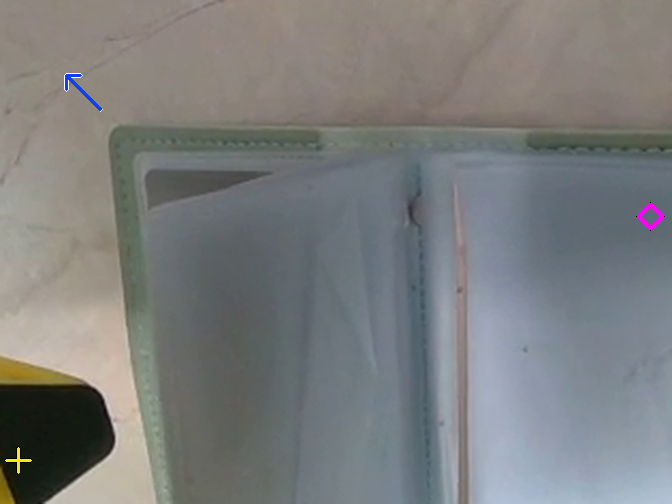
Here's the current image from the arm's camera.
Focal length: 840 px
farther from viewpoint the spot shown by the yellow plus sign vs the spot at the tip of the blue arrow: the spot at the tip of the blue arrow
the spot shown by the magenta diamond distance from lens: 0.140 metres
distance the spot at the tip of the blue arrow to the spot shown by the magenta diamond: 0.138 metres
